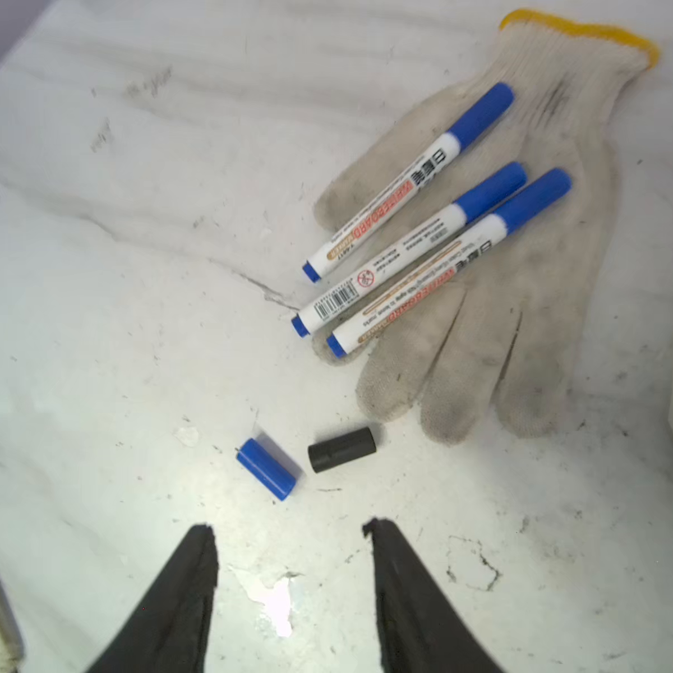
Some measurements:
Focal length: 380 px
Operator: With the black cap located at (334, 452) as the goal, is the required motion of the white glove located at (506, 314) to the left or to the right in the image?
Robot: Left.
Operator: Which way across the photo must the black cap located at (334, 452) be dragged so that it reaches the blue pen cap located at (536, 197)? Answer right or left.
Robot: Right.
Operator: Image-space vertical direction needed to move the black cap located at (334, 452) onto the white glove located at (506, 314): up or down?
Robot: Up.
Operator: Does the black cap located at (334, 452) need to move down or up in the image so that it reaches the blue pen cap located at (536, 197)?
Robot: Up.
